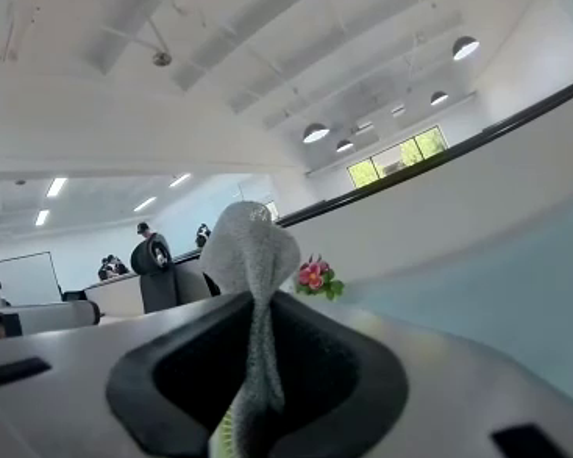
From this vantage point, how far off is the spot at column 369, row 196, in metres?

~0.65 metres

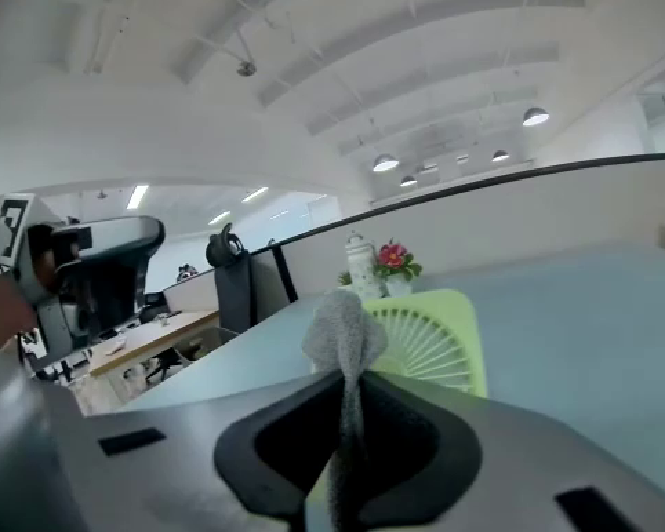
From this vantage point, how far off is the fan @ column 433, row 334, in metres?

~0.13 metres

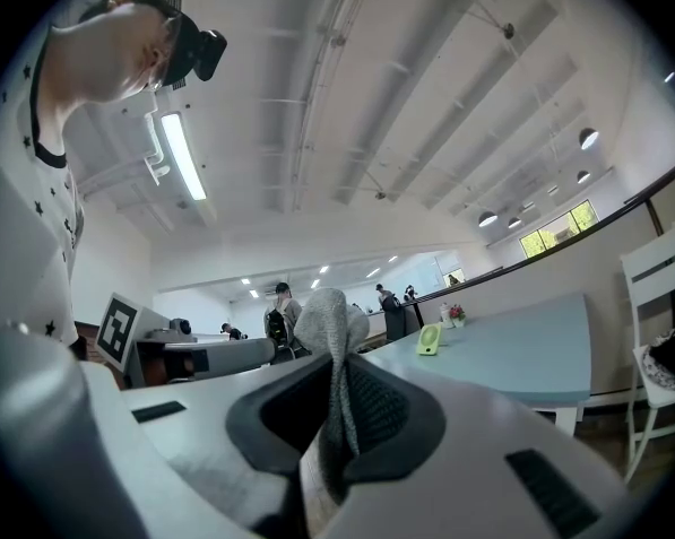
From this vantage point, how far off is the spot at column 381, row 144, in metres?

~2.36 metres

